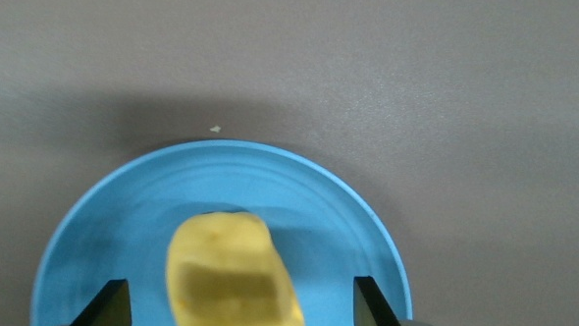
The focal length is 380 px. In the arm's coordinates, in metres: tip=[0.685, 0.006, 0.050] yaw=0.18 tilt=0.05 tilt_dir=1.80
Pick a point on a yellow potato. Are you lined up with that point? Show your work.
Yellow potato: at (236, 306)
Going straight down, the gripper lands at: (245, 260)
Error right in the image ≈ -0.005 m
Error up in the image ≈ -0.021 m
Image right, in the arm's axes = (cos(yaw), sin(yaw)) = (cos(0.18), sin(0.18)) = (0.984, 0.179)
Image up, in the arm's axes = (-sin(yaw), cos(yaw)) = (-0.179, 0.984)
Move = error right · image right + error up · image up = -0.005 · (0.984, 0.179) + (-0.021) · (-0.179, 0.984) = (-0.001, -0.022) m
Goal = tip + move = (0.685, 0.006) + (-0.001, -0.022) = (0.684, -0.016) m
Length of the move = √((-0.001)² + (-0.022)²) = 0.022 m
Lined up (within 0.02 m)? 0.022 ≥ 0.02, so no
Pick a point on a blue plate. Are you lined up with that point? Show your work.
Blue plate: at (331, 240)
Going straight down, the gripper lands at: (245, 260)
Error right in the image ≈ 0.048 m
Error up in the image ≈ 0.005 m
Image right, in the arm's axes = (cos(yaw), sin(yaw)) = (cos(0.18), sin(0.18)) = (0.984, 0.179)
Image up, in the arm's axes = (-sin(yaw), cos(yaw)) = (-0.179, 0.984)
Move = error right · image right + error up · image up = 0.048 · (0.984, 0.179) + 0.005 · (-0.179, 0.984) = (0.046, 0.014) m
Goal = tip + move = (0.685, 0.006) + (0.046, 0.014) = (0.731, 0.020) m
Length of the move = √(0.046² + 0.014²) = 0.048 m
Lined up (within 0.02 m)? 0.048 ≥ 0.02, so no
